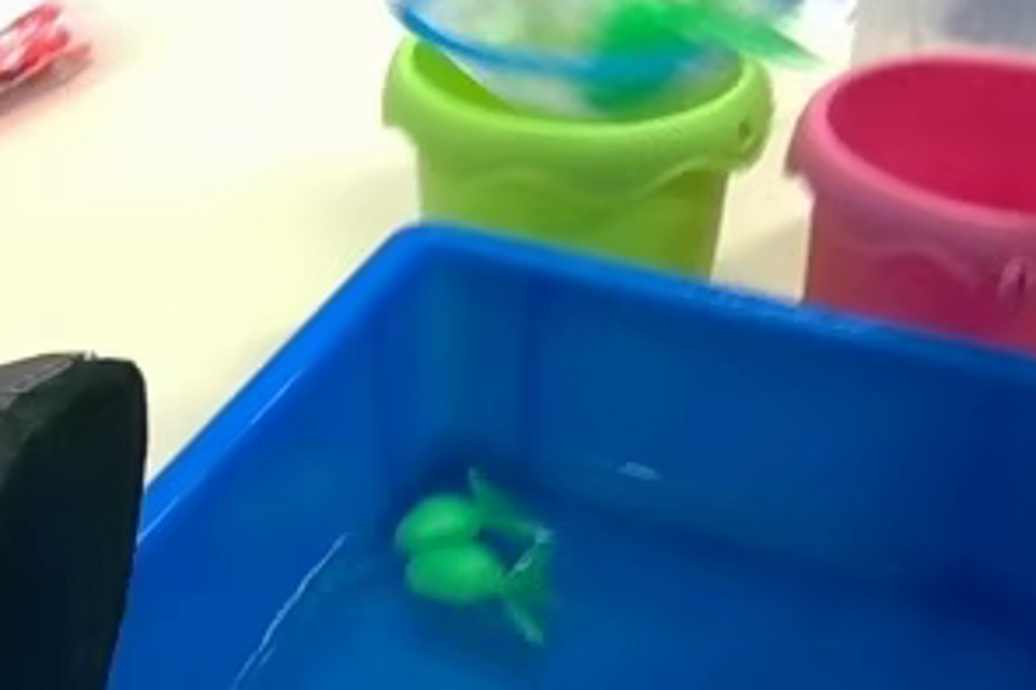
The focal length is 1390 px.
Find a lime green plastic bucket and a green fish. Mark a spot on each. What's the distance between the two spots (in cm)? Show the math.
Lime green plastic bucket: at (628, 183), depth ≈ 37.0 cm
Green fish: at (463, 569), depth ≈ 32.9 cm
Gap in the image plane ≈ 10.9 cm
Depth gap = 37.0 - 32.9 = 4.1 cm
Straight-line distance = √(gap in the image plane² + depth gap²) = √(10.9² + 4.1²) = 11.6 cm
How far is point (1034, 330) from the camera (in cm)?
33.5
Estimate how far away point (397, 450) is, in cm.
35.7
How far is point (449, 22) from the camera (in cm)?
41.0
